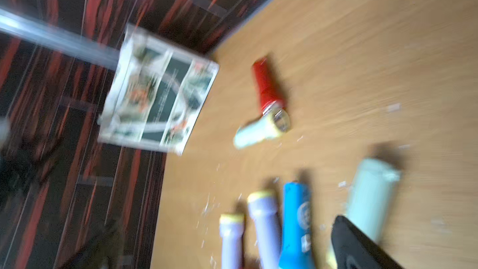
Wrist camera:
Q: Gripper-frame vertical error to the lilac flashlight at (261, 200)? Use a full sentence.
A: The up/down offset of the lilac flashlight at (261, 200) from the tool axis, in the tool frame, is 20.4 centimeters down.
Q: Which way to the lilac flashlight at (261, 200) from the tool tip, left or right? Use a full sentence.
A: In this image, the lilac flashlight at (261, 200) sits on the gripper's right.
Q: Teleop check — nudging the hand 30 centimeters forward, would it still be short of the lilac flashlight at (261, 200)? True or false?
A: False
